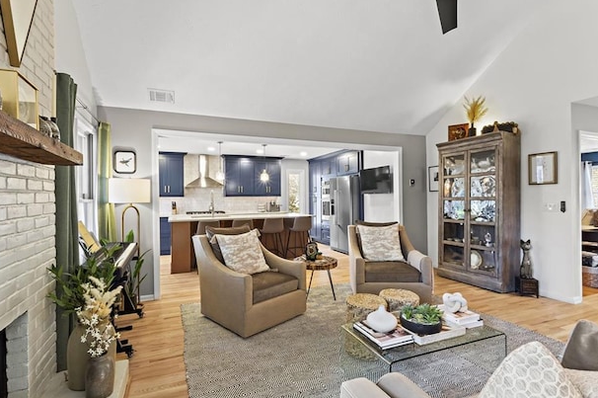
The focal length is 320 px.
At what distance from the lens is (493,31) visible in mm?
3930

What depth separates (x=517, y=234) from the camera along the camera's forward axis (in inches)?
163

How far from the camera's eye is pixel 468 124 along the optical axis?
4.65 m

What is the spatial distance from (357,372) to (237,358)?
37.5 inches

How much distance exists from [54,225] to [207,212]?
591cm

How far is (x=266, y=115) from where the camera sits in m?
4.47

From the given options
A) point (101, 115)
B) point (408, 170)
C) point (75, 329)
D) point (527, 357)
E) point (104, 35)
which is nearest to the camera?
point (527, 357)

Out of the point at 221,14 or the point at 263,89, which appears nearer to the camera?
the point at 221,14

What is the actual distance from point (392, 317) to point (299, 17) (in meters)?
2.91

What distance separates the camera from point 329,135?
5.01 metres

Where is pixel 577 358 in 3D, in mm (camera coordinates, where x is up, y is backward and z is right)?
(-514, -1032, 903)

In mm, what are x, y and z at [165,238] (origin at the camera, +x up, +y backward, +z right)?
(-907, -7271, -3079)

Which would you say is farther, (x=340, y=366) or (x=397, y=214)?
(x=397, y=214)

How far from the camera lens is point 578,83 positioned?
139 inches

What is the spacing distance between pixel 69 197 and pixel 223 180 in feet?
19.2

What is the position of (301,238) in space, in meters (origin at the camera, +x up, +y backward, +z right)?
(-0.81, -6.50, 0.05)

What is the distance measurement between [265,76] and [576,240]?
13.5 feet

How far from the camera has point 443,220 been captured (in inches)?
190

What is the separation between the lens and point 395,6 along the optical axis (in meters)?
3.30

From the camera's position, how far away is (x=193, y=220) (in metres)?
5.57

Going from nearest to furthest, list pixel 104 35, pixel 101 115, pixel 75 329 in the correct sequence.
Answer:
pixel 75 329, pixel 104 35, pixel 101 115

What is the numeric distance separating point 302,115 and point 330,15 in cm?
154
